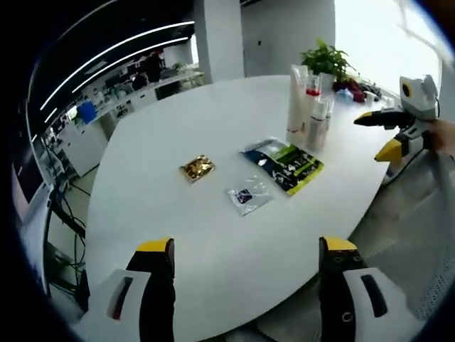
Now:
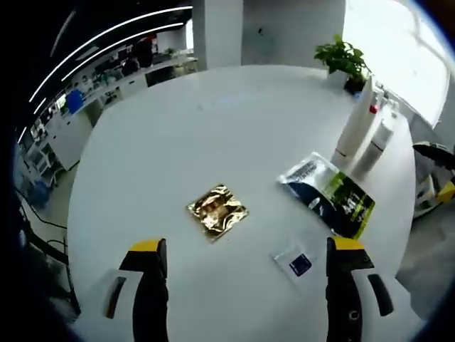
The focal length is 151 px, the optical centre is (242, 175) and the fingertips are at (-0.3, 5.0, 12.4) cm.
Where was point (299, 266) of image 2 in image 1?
[243, 197]
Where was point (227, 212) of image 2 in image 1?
[203, 167]
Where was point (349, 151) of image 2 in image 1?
[295, 127]
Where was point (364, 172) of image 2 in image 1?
[313, 143]
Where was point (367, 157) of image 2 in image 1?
[311, 130]
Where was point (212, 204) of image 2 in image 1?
[195, 164]
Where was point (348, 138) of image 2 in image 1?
[291, 117]
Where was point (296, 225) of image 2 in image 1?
[246, 174]
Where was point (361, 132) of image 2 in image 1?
[302, 111]
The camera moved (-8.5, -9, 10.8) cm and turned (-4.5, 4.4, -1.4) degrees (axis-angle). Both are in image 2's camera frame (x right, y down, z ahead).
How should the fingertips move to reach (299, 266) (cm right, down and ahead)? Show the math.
In image 1: (243, 197)
Lens distortion: too large to triangulate
Estimated depth ≈ 14.5 cm
Right of the camera ≈ 6.8 cm
Down from the camera ≈ 10.7 cm
From the fingertips = (right, down, depth) - fingertips = (6.8, 10.7, 14.5) - (-0.3, 5.0, 12.4) = (7.1, 5.7, 2.1) cm
Between the fingers? no
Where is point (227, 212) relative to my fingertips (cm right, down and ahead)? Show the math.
In image 1: (203, 167)
Lens distortion: small
With the camera's turn undone = (203, 167) rotated by (4.5, -4.4, 1.4) degrees = (190, 154)
Disparity in y = 154 - 212 = -58 px
Pixels from centre = 154 - 175 = -21 px
Depth = (focal length × move down - pixels from centre × move ahead) / disparity = (151 × (-9) - (-21) × 10.8) / (-58) = (-1359 - (-226.8)) / (-58) = -1132.2 / (-58) = 19.5 cm
Right of the camera = (x - centre x) × depth / focal length = (227 - 242) × 19.5 / 151 = -1.9 cm
Down from the camera = (y - centre y) × depth / focal length = (212 - 175) × 19.5 / 151 = 4.8 cm
From the fingertips = (right, down, depth) - fingertips = (-1.9, 4.8, 19.5) - (-0.3, 5.0, 12.4) = (-1.6, -0.2, 7.1) cm
Between the fingers? no
